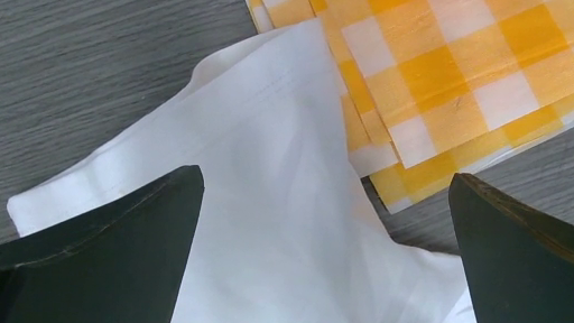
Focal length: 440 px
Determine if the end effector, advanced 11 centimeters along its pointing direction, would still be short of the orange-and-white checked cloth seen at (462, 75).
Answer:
nope
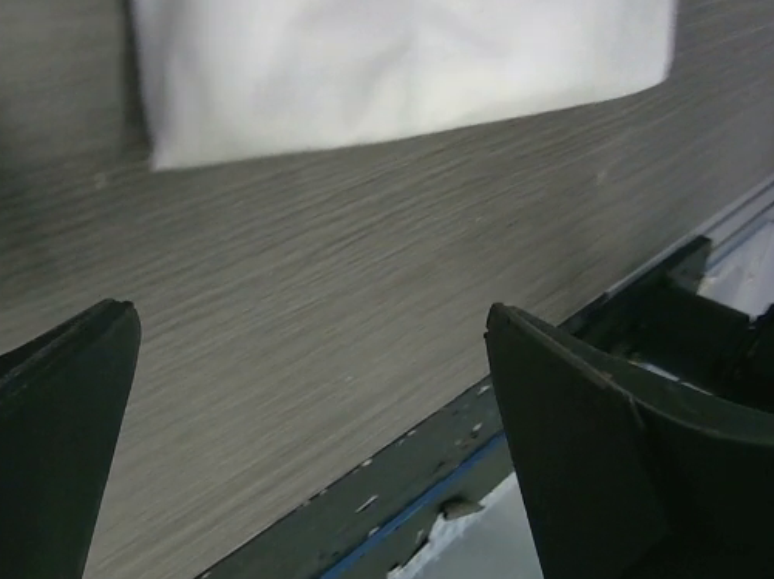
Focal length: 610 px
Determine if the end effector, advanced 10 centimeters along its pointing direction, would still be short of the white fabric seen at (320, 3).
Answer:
nope
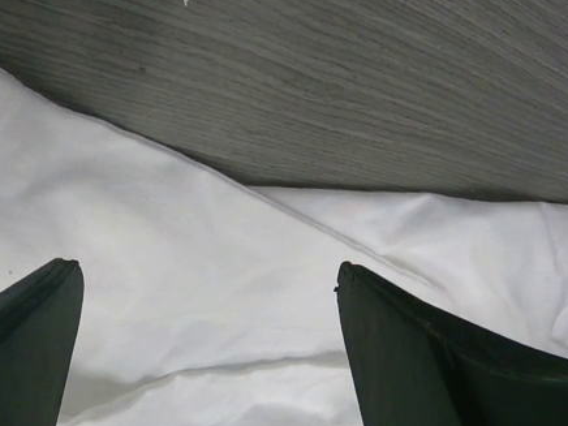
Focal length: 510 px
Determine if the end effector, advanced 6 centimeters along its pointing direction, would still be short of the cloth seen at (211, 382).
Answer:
nope
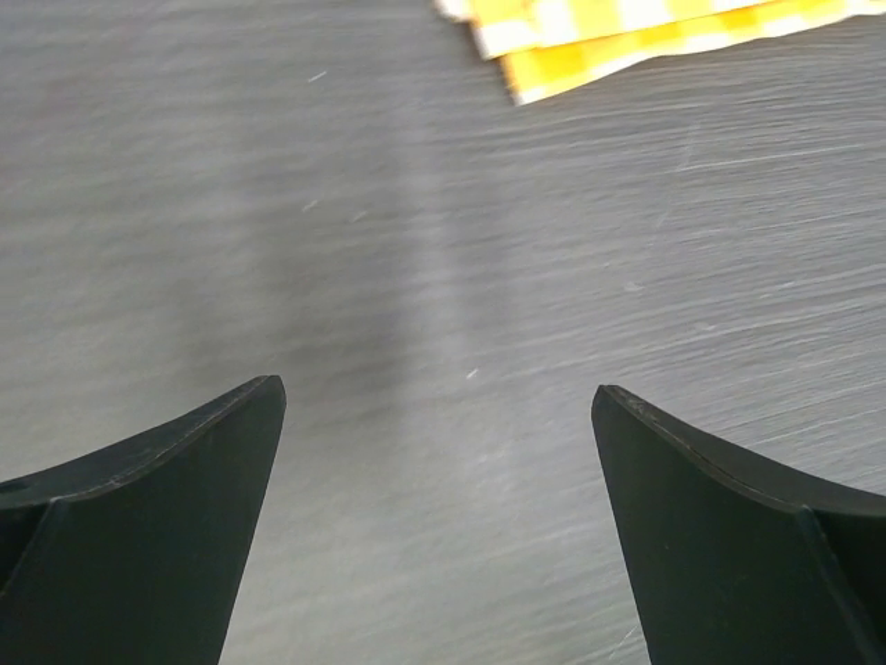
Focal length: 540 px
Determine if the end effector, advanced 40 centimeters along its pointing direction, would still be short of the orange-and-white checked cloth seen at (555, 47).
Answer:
nope
